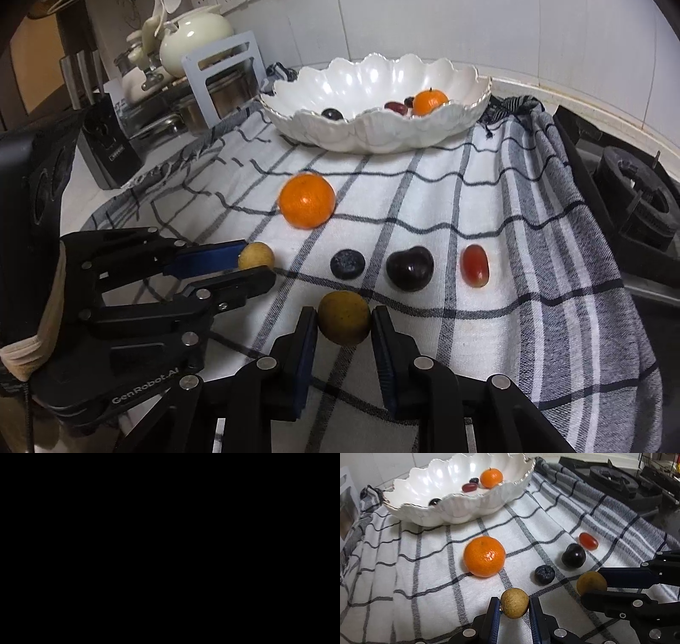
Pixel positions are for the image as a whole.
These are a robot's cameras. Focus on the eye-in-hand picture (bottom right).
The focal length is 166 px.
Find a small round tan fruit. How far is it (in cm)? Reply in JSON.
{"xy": [515, 603], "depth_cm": 11.2}
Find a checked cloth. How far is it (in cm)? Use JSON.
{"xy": [422, 565], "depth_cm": 19.1}
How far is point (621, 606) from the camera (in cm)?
9.2
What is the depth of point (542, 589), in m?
0.166
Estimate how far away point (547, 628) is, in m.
0.083
